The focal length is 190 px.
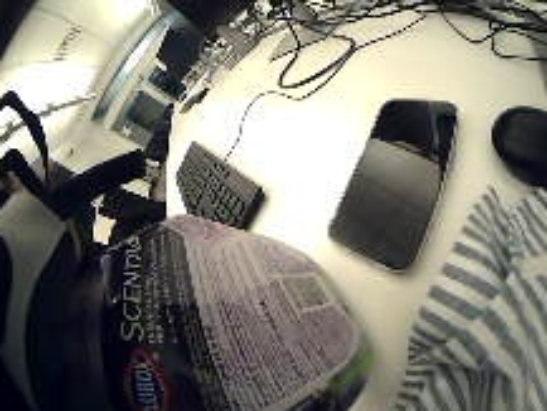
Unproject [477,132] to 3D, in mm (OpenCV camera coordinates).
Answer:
(157, -62, 89)

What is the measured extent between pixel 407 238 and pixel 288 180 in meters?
0.141

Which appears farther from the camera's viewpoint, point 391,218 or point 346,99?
point 346,99

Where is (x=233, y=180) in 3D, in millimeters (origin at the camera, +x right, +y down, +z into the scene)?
(-56, -34, 262)

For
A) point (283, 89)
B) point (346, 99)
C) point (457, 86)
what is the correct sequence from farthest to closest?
point (283, 89), point (346, 99), point (457, 86)

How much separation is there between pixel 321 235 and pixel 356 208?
1.68 inches

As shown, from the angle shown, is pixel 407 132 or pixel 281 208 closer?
pixel 407 132

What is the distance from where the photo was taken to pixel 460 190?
0.310 feet

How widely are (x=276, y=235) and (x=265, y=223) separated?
0.024 m

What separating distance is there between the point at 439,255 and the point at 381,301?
0.053m

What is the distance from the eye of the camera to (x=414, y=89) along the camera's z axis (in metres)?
0.139

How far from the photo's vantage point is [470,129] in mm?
94

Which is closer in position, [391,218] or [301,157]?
[391,218]

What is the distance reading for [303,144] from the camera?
0.219m

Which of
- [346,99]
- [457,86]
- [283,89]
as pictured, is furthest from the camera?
[283,89]

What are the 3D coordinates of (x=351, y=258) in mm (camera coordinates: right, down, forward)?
(62, 43, 141)

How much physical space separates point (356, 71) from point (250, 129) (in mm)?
191

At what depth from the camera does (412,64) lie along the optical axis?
0.481 ft

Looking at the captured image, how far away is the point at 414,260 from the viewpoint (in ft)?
0.334

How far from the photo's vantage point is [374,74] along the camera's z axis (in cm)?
18.1

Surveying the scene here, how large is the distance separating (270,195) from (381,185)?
0.429 feet

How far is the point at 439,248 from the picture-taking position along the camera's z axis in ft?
0.314

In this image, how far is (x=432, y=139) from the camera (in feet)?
0.363
